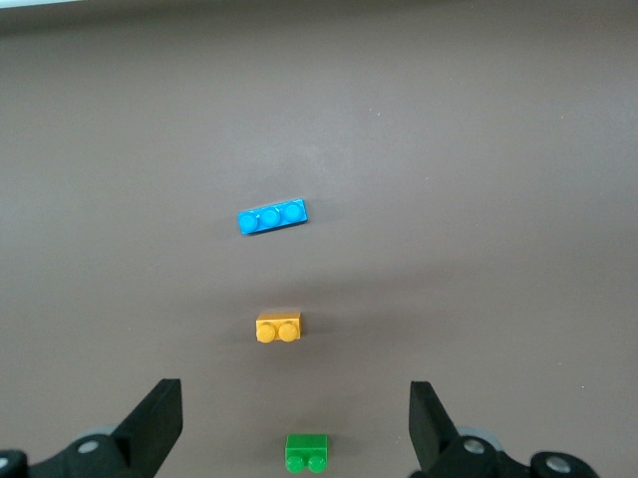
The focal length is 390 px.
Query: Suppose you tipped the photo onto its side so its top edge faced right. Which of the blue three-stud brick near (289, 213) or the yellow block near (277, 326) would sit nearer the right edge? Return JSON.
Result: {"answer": "the blue three-stud brick"}
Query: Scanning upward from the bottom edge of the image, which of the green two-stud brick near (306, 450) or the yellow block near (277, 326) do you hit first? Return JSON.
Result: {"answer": "the green two-stud brick"}
